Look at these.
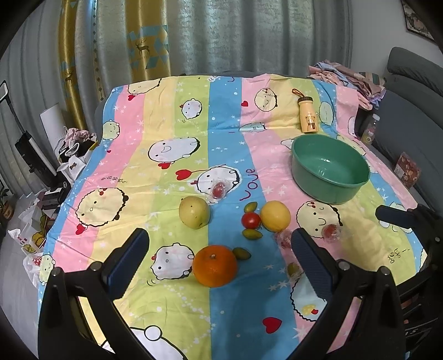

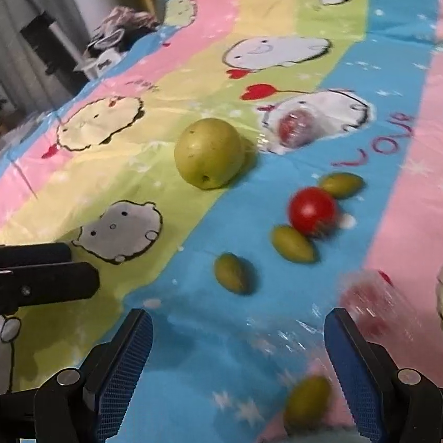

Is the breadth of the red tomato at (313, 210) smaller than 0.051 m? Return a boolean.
True
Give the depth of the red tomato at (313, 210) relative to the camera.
About 0.193 m
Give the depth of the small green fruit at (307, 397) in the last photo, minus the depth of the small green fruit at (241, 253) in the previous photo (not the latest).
-0.118 m
